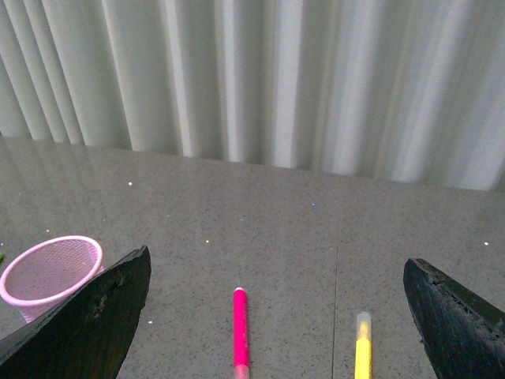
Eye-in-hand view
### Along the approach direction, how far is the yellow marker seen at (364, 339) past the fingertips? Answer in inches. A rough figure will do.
5 inches.

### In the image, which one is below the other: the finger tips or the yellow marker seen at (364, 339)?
The yellow marker seen at (364, 339).

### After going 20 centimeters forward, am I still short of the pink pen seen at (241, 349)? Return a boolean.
False

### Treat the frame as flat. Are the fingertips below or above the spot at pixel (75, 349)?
Above.

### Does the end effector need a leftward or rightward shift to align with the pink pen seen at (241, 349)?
Left.

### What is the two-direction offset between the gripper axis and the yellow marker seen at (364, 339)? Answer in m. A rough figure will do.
0.11 meters right; 0.23 meters down.

